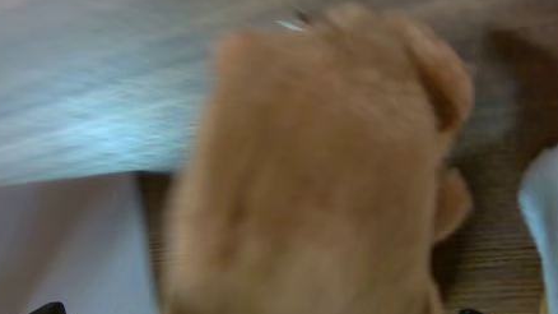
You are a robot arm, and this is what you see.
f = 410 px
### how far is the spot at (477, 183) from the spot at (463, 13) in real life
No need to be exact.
60mm

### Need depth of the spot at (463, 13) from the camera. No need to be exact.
148mm

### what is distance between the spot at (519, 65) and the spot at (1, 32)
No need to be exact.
239mm

